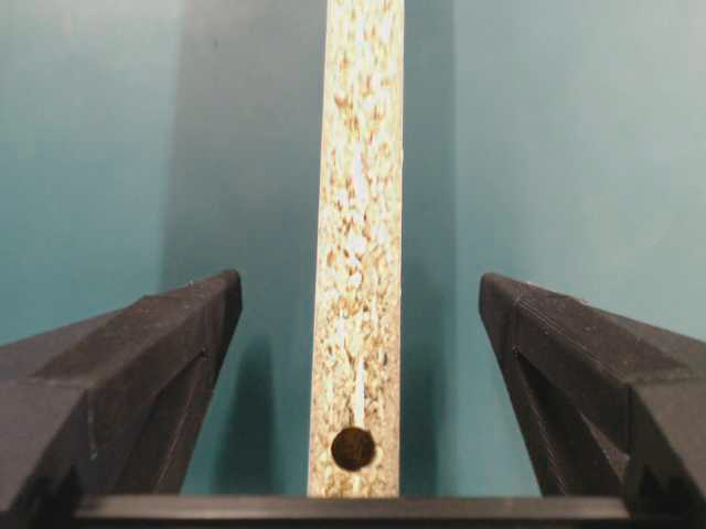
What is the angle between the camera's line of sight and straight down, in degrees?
11
